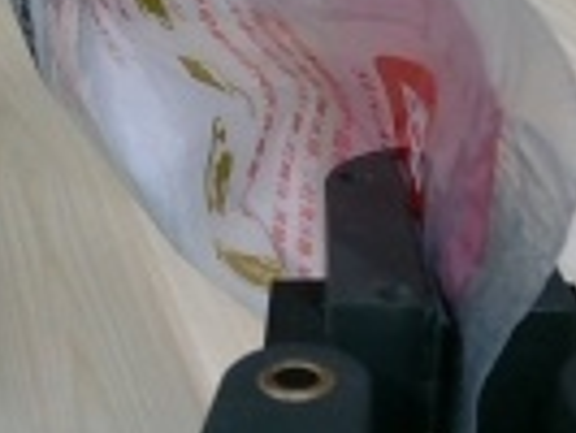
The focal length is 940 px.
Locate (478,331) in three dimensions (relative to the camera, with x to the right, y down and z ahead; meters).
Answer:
(0.017, 0.010, 0.081)

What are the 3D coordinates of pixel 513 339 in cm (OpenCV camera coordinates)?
(1.9, 1.0, 8.0)

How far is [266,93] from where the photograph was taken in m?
0.153

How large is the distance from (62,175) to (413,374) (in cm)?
33.9

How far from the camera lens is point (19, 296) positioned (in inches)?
14.33

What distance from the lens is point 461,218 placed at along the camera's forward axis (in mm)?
89

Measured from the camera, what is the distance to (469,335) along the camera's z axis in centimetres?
8.3

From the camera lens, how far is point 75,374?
0.334 meters

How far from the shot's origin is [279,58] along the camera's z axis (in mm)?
144

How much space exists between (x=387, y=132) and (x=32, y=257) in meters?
0.281

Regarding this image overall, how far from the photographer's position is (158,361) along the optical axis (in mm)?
329

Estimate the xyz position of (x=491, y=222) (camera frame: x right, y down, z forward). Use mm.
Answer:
(18, 1, 85)

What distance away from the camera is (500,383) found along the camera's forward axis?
0.262ft

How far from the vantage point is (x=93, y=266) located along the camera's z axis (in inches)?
14.36
